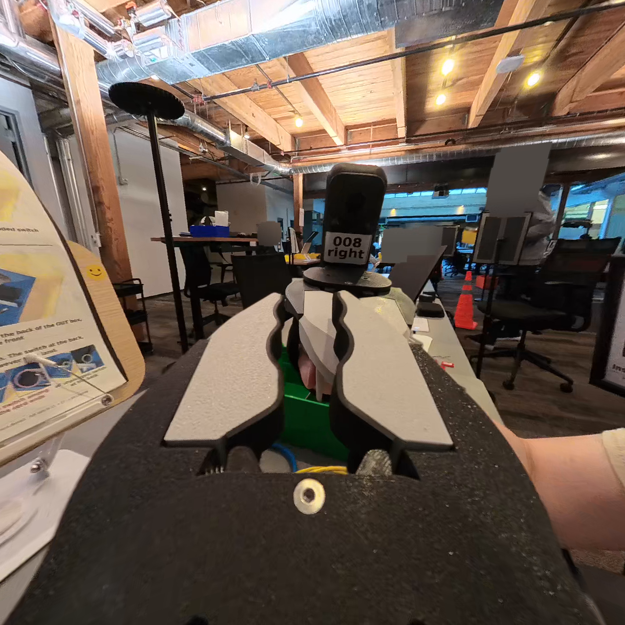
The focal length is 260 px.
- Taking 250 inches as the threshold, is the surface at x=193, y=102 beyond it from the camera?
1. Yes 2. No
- 2.
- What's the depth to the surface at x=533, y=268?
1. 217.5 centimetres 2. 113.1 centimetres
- 1.
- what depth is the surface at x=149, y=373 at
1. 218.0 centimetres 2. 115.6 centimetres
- 1.
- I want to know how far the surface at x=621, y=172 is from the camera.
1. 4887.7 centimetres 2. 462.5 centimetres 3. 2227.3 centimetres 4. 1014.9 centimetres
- 2.
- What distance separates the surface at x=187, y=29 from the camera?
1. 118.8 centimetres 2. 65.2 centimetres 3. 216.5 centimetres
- 3.
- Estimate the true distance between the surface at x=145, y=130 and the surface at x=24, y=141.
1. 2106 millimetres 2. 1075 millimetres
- 1.
